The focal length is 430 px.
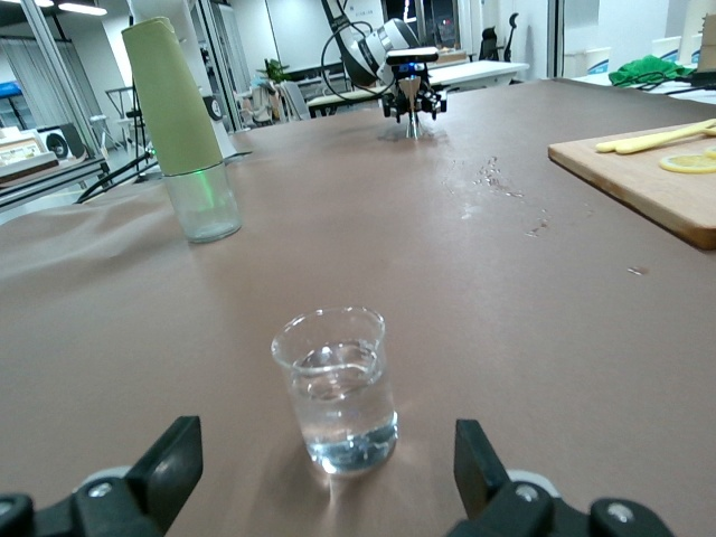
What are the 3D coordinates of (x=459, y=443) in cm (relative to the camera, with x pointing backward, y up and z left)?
(-14.1, -5.7, -3.2)

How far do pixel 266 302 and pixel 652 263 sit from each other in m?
0.288

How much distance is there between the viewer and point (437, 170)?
0.632m

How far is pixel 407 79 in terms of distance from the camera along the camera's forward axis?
83.5cm

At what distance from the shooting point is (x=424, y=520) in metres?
0.164

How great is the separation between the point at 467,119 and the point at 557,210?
0.655 m

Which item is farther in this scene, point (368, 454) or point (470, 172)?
point (470, 172)

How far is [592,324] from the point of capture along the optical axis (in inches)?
9.98

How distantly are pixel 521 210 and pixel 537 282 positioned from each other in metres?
0.150

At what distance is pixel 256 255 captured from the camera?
17.65 inches

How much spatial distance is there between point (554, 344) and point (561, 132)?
59.5 centimetres

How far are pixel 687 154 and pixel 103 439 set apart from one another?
561mm

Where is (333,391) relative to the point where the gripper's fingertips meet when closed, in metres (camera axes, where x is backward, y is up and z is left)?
(-0.017, 0.009, 0.000)

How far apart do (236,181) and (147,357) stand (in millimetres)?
559

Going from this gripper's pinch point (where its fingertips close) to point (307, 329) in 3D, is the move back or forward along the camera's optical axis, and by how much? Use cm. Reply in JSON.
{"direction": "forward", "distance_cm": 5.1}

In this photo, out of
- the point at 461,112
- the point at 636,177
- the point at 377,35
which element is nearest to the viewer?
the point at 636,177

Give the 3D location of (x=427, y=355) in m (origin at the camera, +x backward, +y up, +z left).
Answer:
(-0.254, -0.050, -0.039)

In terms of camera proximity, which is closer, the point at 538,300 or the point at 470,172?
the point at 538,300

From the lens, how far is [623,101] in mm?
888

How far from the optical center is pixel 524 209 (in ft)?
1.434

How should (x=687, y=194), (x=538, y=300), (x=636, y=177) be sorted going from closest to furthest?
(x=538, y=300)
(x=687, y=194)
(x=636, y=177)

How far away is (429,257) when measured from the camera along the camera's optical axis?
374mm

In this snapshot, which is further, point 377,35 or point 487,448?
point 377,35

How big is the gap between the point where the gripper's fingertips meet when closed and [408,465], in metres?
0.047

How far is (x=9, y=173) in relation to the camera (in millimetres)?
1582

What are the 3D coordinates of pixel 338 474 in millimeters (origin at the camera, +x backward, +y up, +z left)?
(-189, -90, 10)

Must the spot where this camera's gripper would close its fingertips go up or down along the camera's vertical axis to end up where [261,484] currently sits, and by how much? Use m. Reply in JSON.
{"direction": "down", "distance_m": 0.036}
